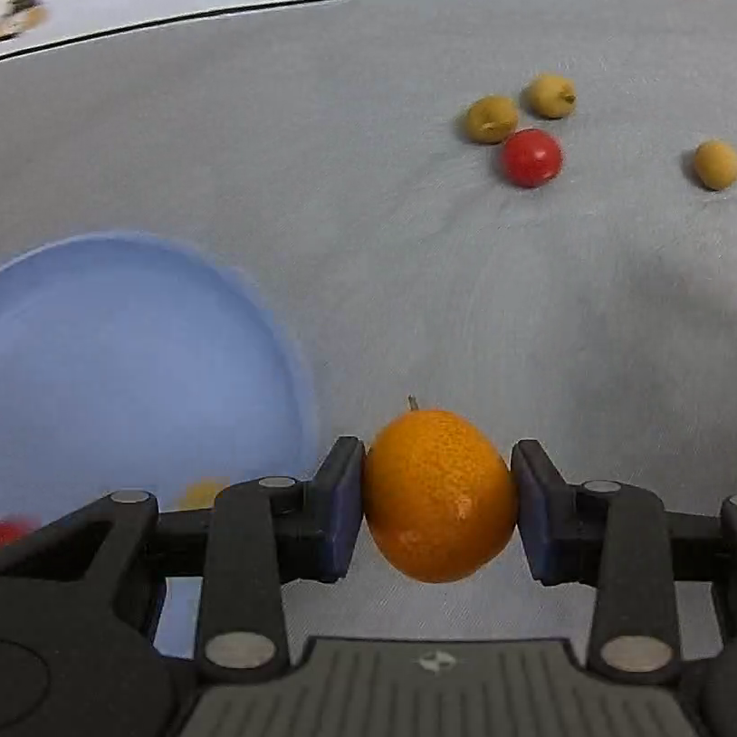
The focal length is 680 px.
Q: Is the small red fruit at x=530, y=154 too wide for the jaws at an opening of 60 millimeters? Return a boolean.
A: false
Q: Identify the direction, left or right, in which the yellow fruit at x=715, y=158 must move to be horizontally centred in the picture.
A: left
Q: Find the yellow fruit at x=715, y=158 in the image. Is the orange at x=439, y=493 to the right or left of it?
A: left
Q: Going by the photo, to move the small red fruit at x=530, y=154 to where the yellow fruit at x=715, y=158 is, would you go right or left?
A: right
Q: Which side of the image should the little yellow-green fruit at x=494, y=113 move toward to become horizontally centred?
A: left
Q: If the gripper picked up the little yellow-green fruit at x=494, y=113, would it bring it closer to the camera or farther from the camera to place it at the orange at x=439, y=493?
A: closer
